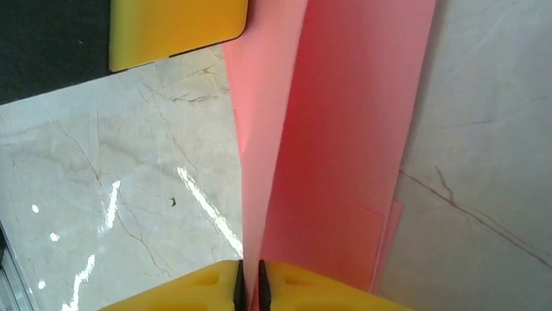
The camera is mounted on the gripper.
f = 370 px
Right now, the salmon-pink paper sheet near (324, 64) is 2.2 inches from the gripper tips.
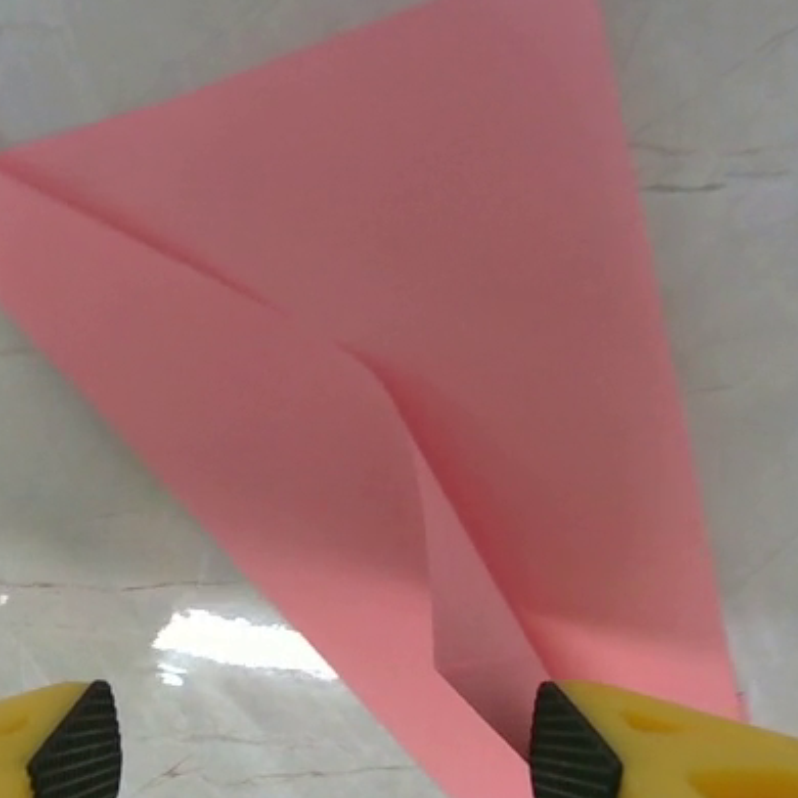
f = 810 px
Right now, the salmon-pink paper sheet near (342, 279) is 2.1 inches from the gripper tips.
